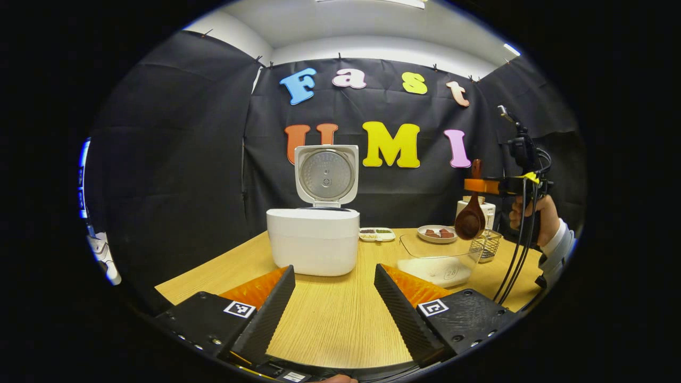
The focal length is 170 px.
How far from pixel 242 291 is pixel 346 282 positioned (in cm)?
35.4

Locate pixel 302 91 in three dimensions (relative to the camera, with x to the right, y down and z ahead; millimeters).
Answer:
(-253, -799, 934)

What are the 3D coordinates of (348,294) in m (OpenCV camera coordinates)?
(0.019, 0.256, 0.325)

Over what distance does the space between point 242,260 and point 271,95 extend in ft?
3.759

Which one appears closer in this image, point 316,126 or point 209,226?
point 209,226

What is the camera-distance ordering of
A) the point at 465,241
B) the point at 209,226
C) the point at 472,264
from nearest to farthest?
the point at 472,264 < the point at 465,241 < the point at 209,226

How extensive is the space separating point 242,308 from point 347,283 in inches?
14.46

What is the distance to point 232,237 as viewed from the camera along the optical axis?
852 millimetres

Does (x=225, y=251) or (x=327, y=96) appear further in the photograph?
(x=327, y=96)

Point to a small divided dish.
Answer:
[376,233]

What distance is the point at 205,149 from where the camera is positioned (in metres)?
0.651

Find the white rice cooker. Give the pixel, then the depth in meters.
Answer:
(313,239), 0.370 meters

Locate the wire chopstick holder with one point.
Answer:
(490,244)

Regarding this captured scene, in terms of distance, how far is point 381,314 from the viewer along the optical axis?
0.246 metres

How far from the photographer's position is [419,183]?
952mm

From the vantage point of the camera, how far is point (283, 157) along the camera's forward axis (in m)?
0.977

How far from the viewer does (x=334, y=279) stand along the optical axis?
1.303 ft

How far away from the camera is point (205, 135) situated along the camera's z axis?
2.066ft

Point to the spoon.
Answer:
[470,221]

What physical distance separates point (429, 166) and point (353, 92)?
2.383ft

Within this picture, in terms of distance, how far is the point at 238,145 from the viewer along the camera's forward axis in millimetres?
871
